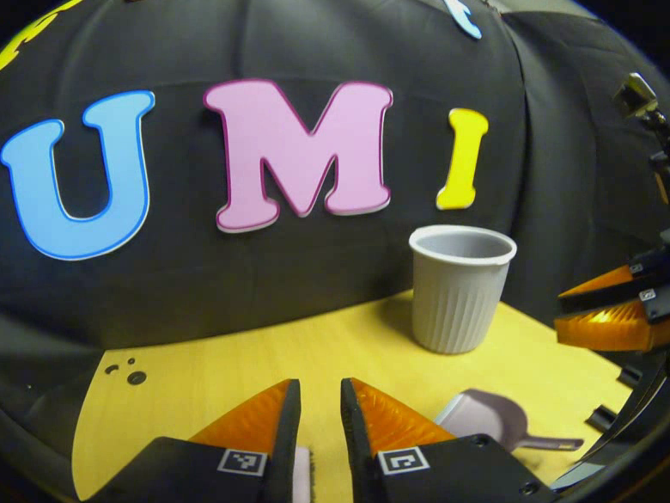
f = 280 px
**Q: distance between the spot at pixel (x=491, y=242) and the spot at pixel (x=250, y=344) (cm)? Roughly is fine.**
Straight line: 57 cm.

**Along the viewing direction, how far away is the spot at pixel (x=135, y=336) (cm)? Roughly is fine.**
Maybe 44 cm.

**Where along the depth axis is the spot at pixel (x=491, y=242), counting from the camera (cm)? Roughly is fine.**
It's about 50 cm away.

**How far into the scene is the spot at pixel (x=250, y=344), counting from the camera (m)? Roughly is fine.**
Looks like 0.55 m.

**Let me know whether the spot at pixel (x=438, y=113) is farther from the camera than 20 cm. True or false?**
True.

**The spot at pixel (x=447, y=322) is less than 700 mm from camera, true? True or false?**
True.

